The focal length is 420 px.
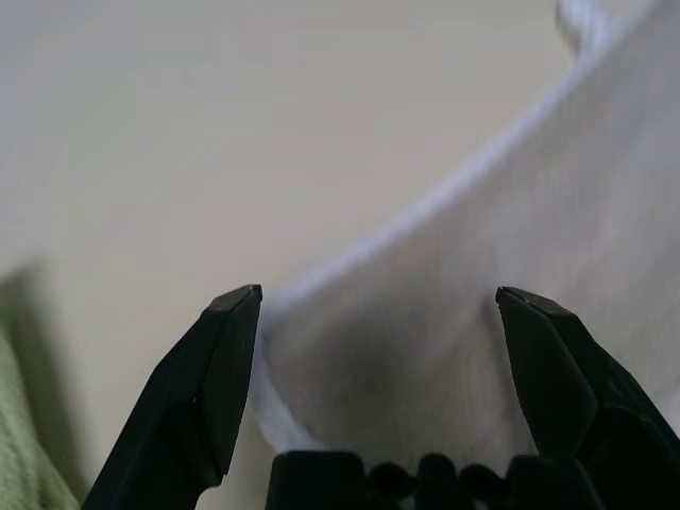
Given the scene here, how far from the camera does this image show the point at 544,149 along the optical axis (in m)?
0.172

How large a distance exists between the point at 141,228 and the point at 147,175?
0.115ft

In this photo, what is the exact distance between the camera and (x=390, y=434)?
137 millimetres

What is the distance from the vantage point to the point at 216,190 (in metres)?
0.209

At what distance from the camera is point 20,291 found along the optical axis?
0.204 m

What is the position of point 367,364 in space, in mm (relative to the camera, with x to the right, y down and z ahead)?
(9, 37, 145)

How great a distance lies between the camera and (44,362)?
183mm

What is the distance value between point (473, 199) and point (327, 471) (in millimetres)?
136

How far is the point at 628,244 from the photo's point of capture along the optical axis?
0.497 feet

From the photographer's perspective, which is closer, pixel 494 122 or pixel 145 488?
pixel 145 488

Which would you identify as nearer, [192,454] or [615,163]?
[192,454]

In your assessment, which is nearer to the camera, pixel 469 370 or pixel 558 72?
pixel 469 370

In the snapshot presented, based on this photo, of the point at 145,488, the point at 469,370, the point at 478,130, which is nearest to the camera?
the point at 145,488

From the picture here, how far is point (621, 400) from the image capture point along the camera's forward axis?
0.072 metres

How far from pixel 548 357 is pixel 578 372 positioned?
0.012 metres

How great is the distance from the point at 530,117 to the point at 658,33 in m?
0.074

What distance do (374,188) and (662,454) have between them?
0.144 metres

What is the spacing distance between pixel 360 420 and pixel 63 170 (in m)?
0.223

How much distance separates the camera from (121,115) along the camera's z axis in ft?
0.834

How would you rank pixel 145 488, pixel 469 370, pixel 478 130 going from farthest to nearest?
pixel 478 130 > pixel 469 370 > pixel 145 488

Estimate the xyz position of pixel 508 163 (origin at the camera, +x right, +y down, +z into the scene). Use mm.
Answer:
(71, -40, 175)

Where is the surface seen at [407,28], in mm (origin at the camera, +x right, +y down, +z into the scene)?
(39, -132, 239)

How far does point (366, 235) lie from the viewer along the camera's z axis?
0.582ft
